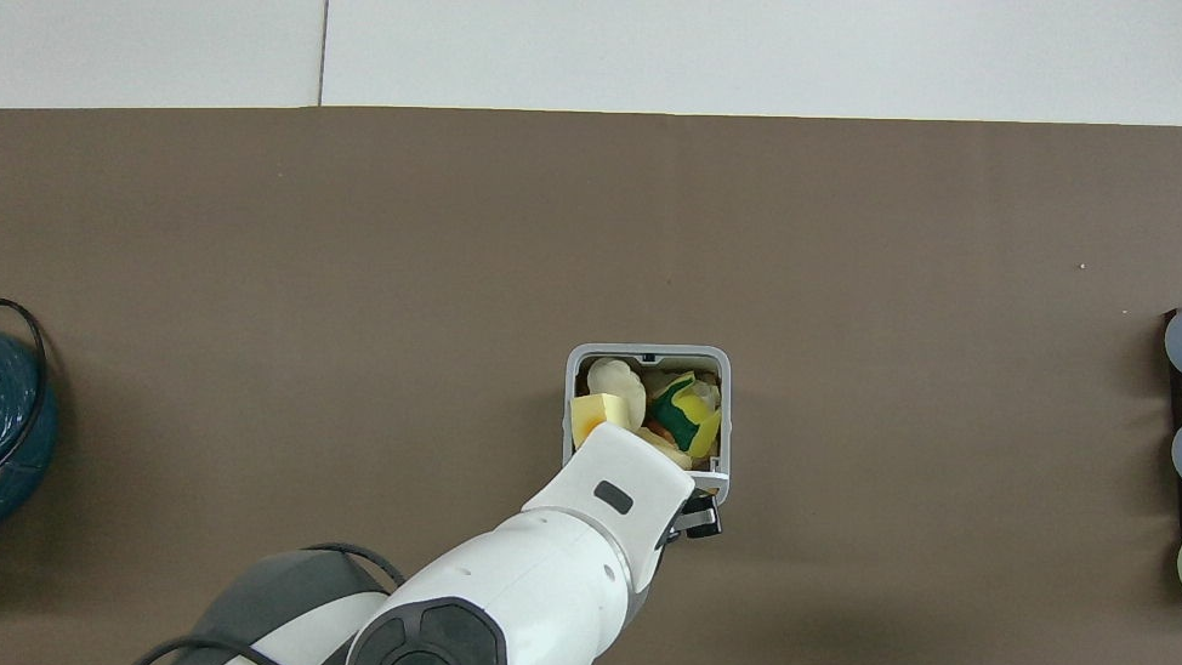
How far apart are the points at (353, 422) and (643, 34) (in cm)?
54.3
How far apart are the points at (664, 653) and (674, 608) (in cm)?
4.7
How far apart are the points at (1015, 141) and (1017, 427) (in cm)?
32.4
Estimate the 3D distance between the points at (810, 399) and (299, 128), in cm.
64.0
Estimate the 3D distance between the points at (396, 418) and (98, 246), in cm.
37.8
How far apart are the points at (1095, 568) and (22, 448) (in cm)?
108.5
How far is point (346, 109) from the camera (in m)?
0.93
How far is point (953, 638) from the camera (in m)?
0.85
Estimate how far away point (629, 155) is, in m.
0.93
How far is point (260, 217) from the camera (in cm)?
90.5
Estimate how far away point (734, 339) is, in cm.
89.5
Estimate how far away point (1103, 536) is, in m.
0.87
